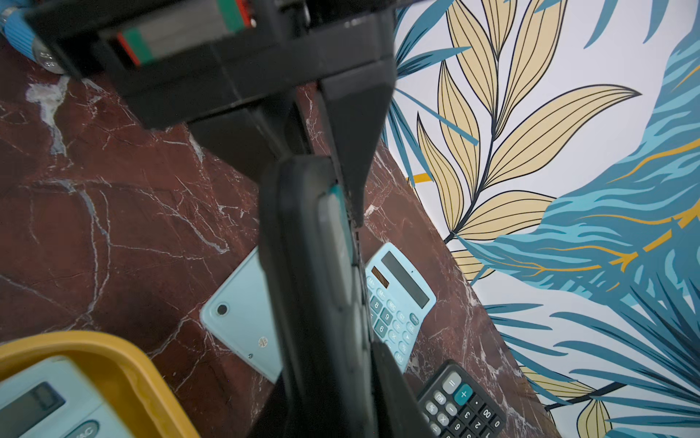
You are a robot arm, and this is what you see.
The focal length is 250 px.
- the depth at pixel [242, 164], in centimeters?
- The depth is 8.0 cm.
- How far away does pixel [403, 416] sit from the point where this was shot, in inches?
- Looks like 2.4 in.
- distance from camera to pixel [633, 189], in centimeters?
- Somewhere near 37.8 cm.
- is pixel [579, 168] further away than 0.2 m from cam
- Yes
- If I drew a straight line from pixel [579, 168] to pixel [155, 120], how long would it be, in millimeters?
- Looks like 555 mm.
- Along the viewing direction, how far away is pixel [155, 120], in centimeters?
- Somewhere near 6.6 cm.
